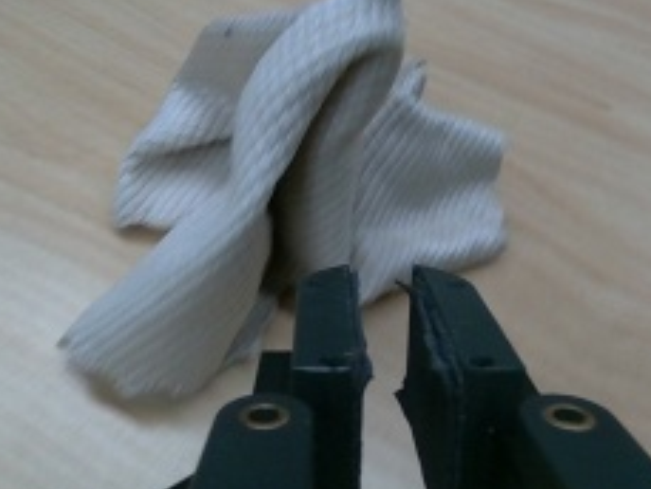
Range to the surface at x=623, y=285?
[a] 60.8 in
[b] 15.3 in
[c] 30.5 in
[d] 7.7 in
d

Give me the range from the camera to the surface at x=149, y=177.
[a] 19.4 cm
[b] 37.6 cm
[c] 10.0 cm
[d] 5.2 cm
a

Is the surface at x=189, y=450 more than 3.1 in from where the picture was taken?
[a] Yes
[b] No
a

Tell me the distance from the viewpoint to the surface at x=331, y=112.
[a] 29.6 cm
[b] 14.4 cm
b

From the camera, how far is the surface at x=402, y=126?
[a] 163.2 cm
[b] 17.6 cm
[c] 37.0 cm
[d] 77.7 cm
b

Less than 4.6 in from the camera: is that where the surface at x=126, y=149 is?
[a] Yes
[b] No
b

